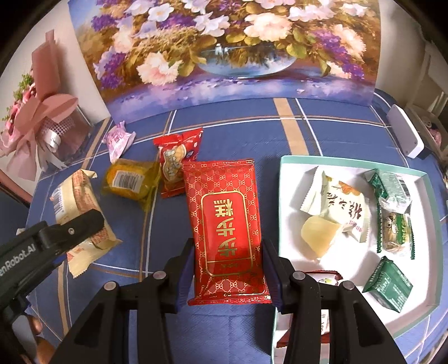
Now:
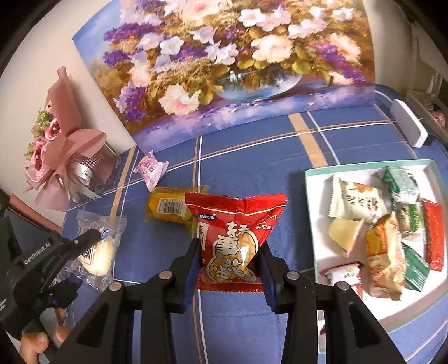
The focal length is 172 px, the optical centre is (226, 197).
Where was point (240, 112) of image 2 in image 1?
[221, 88]
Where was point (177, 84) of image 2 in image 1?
[158, 52]
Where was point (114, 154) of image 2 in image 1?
[89, 123]
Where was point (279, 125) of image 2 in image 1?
[261, 107]
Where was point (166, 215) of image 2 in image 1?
[121, 189]
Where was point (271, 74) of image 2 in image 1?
[261, 52]
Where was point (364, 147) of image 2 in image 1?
[354, 144]
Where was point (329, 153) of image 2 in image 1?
[313, 142]
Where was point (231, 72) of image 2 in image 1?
[218, 44]
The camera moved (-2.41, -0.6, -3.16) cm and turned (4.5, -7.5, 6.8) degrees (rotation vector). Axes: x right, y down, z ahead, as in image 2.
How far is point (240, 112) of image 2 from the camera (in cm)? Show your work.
Same point in image 1: (221, 88)
Lens distortion: too large to triangulate
Estimated depth ≈ 31.7 cm
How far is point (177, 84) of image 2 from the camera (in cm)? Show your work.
Same point in image 1: (158, 52)
Lens distortion: too large to triangulate
Estimated depth ≈ 26.8 cm
